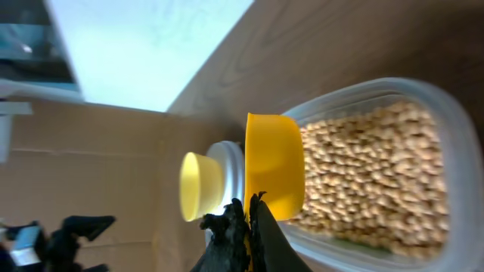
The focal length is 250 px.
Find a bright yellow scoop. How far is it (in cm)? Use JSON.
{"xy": [274, 157], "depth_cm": 12.8}
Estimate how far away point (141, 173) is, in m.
1.128
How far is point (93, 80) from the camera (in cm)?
84.2
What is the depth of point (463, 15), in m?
0.172
